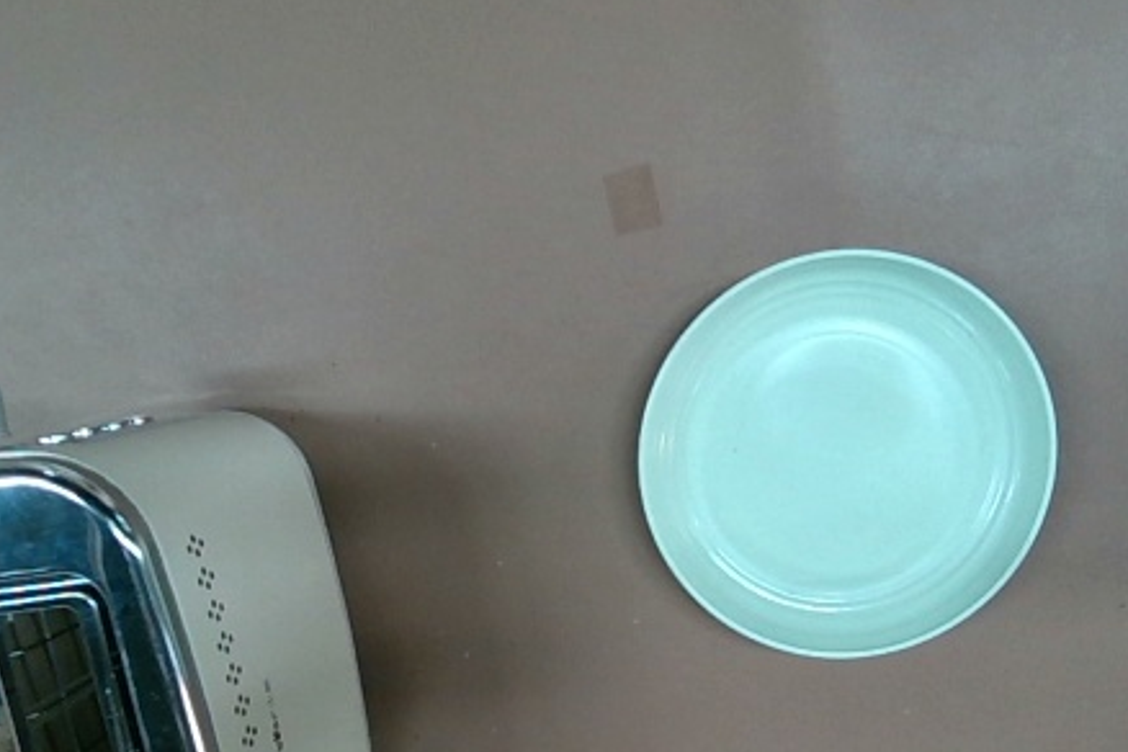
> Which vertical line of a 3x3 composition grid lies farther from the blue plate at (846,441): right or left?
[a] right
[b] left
[b]
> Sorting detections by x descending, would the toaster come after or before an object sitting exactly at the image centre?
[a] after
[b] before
[a]
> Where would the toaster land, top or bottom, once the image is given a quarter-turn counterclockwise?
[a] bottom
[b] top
[a]
